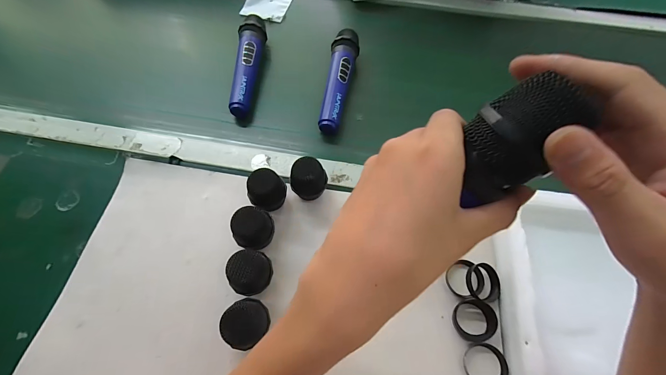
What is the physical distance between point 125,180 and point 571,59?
0.49 m

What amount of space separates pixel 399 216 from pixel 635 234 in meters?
0.10

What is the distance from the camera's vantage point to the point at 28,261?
35.8 cm

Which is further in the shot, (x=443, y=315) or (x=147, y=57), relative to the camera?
(x=147, y=57)

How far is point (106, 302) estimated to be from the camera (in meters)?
0.34

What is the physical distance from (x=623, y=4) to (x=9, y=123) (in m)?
1.21

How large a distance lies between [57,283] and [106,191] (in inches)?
4.85

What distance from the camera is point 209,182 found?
409 mm

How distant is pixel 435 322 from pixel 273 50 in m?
0.56

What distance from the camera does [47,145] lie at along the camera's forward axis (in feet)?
1.45

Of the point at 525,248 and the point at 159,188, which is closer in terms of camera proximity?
the point at 525,248

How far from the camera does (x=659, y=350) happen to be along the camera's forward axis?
178 mm

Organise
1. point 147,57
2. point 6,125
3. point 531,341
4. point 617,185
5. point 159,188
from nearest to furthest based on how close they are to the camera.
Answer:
point 617,185, point 531,341, point 159,188, point 6,125, point 147,57

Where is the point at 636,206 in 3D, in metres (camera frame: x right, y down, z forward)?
(0.130, 0.008, 0.126)

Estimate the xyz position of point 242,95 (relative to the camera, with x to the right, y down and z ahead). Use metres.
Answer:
(-0.142, -0.144, 0.458)

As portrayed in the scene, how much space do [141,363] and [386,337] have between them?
10.50 inches

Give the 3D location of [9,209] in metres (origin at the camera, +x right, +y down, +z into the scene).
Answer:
(-0.429, 0.029, 0.388)

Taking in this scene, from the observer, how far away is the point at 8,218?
38.2cm

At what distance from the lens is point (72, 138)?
17.50 inches

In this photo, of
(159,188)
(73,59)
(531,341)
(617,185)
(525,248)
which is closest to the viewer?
(617,185)

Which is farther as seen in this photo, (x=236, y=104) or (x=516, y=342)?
(x=236, y=104)

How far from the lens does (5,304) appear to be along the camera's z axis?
341 mm

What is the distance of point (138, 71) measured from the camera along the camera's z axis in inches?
36.55
